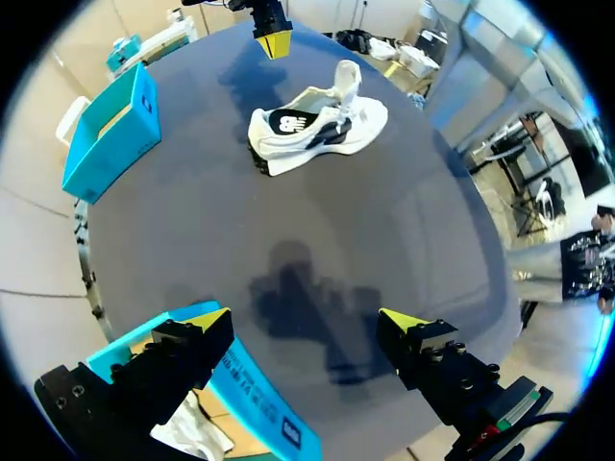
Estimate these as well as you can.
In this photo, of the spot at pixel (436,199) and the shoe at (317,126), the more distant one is the spot at pixel (436,199).
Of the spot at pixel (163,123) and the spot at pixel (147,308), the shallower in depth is the spot at pixel (147,308).
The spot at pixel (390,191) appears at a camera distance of 36 cm.
